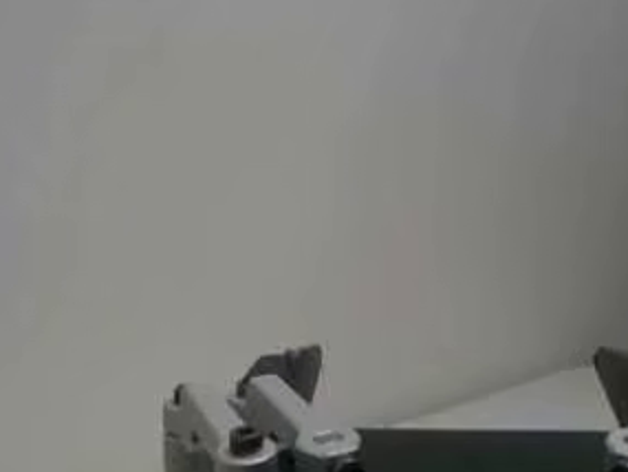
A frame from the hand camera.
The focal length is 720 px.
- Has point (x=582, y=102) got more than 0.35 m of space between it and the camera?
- Yep
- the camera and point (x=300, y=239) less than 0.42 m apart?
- Nope
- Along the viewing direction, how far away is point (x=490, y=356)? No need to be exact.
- Approximately 0.70 m
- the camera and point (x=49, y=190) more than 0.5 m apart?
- Yep
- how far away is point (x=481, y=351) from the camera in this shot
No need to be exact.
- Approximately 0.70 m
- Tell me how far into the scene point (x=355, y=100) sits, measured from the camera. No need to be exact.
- Approximately 0.69 m
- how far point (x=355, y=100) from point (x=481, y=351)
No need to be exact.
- Approximately 0.27 m
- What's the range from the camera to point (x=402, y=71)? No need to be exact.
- Approximately 0.69 m
